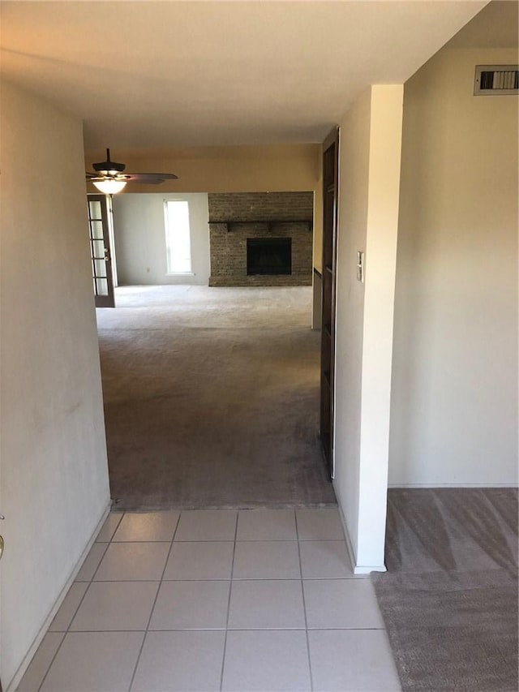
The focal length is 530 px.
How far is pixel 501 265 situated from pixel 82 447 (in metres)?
2.35

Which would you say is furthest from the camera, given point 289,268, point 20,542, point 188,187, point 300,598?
point 289,268

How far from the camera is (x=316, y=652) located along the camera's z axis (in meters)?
1.90

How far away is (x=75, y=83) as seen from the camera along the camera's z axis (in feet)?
6.08

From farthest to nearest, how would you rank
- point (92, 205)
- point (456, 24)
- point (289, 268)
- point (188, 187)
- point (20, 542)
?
point (289, 268) → point (92, 205) → point (188, 187) → point (20, 542) → point (456, 24)

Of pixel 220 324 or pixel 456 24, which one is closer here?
pixel 456 24

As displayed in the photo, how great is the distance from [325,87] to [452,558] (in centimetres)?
209

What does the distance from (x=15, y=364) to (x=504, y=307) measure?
8.02ft

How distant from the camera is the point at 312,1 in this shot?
4.00 ft

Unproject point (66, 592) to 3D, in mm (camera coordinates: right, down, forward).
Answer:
(-814, 1038, 2217)

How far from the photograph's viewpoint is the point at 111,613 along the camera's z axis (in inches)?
83.3

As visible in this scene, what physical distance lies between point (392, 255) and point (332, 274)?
0.98 metres

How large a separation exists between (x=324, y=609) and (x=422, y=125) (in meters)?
2.33

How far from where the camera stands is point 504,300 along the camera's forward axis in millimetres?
2869

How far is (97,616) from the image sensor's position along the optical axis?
6.87ft

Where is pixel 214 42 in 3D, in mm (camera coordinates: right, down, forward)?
(-125, -843, 1463)

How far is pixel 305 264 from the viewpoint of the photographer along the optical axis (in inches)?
486

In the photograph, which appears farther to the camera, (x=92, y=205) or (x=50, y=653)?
(x=92, y=205)

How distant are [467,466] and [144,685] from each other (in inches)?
82.4

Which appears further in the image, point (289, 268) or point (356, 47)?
point (289, 268)

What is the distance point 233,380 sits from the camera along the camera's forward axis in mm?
5191

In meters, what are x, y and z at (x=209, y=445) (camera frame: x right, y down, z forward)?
(-0.35, 0.70, 3.70)

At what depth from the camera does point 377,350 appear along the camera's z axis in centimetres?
217
